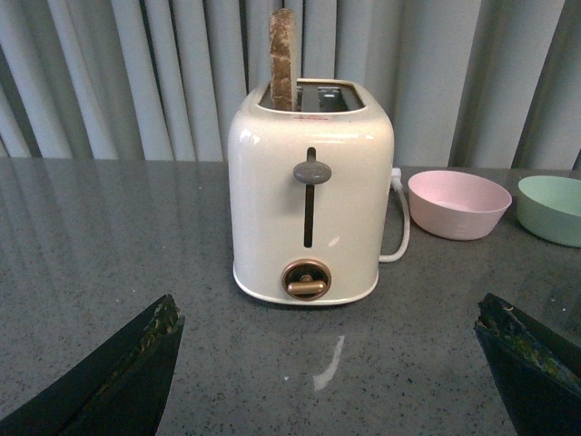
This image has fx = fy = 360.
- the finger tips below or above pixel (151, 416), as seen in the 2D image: above
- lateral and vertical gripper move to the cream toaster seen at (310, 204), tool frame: right 0.2 inches and down 1.9 inches
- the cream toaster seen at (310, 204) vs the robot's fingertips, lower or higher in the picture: higher
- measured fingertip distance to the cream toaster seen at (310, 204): 6.2 inches
